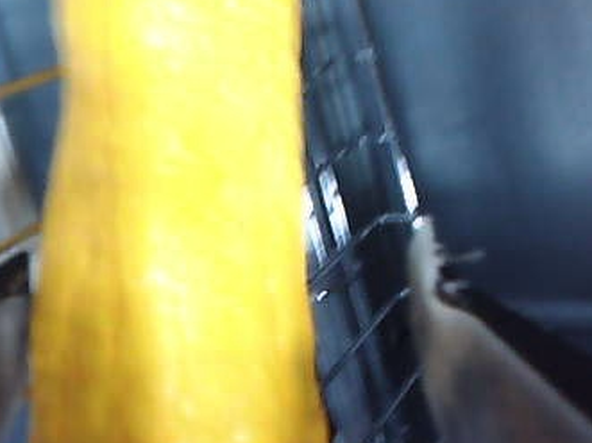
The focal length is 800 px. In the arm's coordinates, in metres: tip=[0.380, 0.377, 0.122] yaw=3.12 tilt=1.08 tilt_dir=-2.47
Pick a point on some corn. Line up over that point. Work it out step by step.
Corn: at (170, 211)
Going straight down, the gripper lands at: (228, 274)
Error right in the image ≈ -0.022 m
Error up in the image ≈ 0.008 m
Image right, in the arm's axes = (cos(yaw), sin(yaw)) = (cos(3.12), sin(3.12)) = (-1.000, 0.022)
Image up, in the arm's axes = (-sin(yaw), cos(yaw)) = (-0.022, -1.000)
Move = error right * image right + error up * image up = -0.022 * (-1.000, 0.022) + 0.008 * (-0.022, -1.000) = (0.022, -0.008) m
Goal = tip + move = (0.380, 0.377) + (0.022, -0.008) = (0.402, 0.369) m
Distance to move = sqrt(0.022^2 + (-0.008)^2) = 0.023 m
Lined up already (within 0.02 m)? 0.023 >= 0.02, so no
